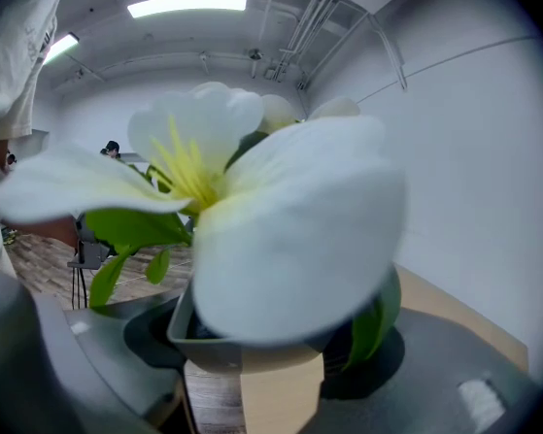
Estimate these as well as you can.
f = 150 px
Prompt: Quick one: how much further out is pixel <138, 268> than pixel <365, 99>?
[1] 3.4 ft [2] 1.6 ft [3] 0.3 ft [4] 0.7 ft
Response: 4

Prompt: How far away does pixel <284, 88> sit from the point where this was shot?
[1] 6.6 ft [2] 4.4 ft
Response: 1

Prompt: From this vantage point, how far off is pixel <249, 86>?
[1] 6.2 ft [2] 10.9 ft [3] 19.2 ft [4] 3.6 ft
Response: 1

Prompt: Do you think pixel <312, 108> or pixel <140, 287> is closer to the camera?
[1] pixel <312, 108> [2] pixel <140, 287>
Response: 2

